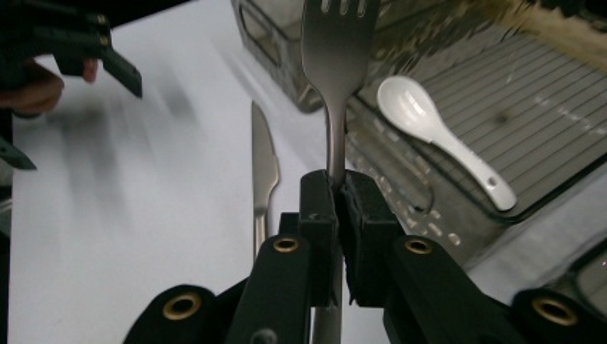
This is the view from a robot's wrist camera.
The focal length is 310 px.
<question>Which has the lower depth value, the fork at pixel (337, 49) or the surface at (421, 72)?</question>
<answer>the fork at pixel (337, 49)</answer>
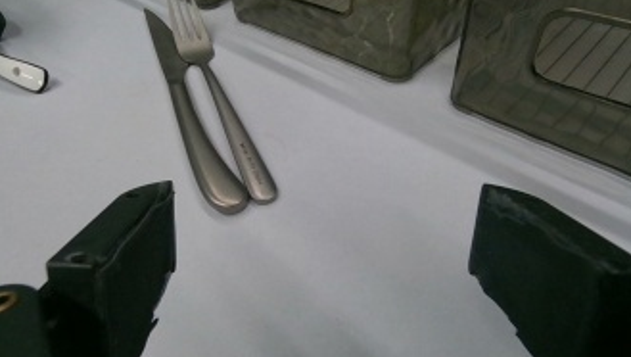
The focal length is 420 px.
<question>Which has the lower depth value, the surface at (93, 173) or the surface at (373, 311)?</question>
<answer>the surface at (373, 311)</answer>
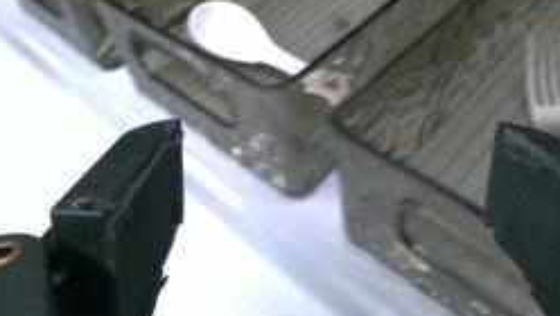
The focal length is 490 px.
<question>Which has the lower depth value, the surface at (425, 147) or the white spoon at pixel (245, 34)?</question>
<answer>the surface at (425, 147)</answer>
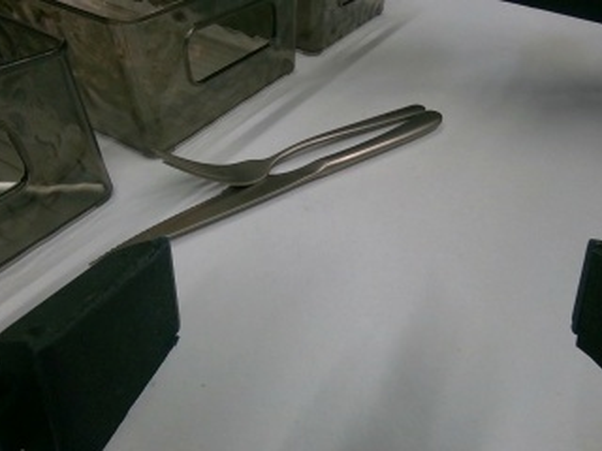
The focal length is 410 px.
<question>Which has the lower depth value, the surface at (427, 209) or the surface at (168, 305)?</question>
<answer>the surface at (168, 305)</answer>
